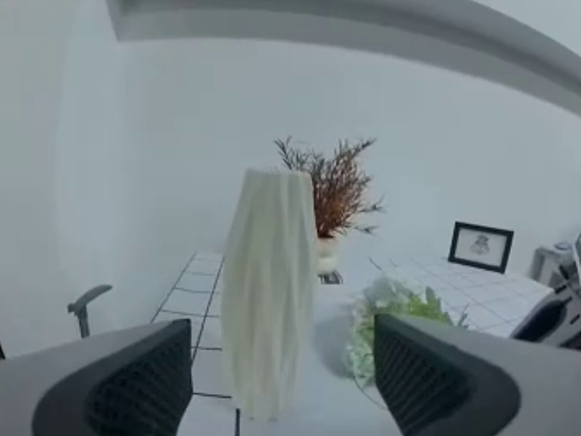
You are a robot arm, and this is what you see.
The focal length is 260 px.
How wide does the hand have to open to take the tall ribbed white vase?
Edge to edge, the tall ribbed white vase spans 2.5in.

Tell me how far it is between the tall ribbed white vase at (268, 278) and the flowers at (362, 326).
Going straight from the tall ribbed white vase to the flowers covers 6.4in.

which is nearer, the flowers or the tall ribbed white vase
Between the flowers and the tall ribbed white vase, the one that comes first in depth is the tall ribbed white vase.

